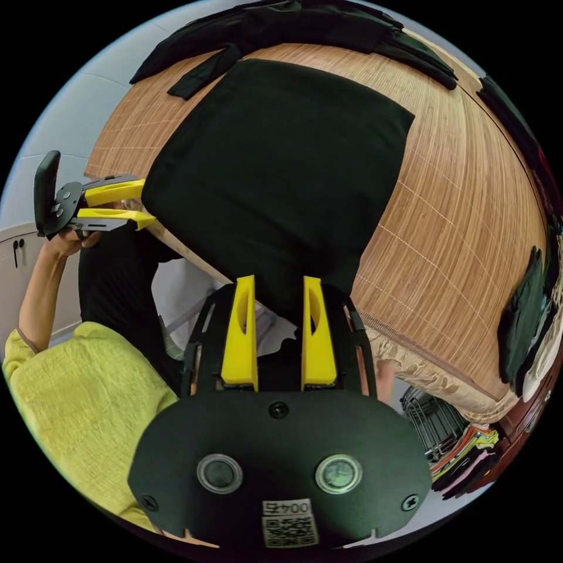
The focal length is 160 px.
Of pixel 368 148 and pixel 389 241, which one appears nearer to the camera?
pixel 368 148

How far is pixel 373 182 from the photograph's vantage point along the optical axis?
157mm

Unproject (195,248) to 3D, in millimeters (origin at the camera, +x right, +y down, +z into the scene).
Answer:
(-135, -56, 233)

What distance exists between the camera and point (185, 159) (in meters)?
0.20

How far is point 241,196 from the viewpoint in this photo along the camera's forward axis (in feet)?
0.66

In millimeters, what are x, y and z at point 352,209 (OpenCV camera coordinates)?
(88, -91, 175)

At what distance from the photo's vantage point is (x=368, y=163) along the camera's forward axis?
0.499 ft

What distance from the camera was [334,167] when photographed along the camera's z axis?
6.53 inches

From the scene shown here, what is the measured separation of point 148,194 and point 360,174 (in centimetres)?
35.0

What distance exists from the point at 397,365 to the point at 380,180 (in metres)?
0.32

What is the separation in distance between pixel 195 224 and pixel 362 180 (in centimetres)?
24.1

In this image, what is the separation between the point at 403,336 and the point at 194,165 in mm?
452

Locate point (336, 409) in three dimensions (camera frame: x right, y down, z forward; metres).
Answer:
(0.019, 0.042, 0.043)

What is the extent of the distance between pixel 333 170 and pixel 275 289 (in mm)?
175

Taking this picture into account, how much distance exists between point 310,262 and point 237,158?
7.22 inches

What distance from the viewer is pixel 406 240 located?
20.4 cm

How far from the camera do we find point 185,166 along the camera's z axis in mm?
199

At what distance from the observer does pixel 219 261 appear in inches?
9.02

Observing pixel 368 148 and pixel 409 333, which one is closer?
pixel 368 148

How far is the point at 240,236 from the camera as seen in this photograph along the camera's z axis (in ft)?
0.70

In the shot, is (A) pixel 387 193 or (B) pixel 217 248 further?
(B) pixel 217 248
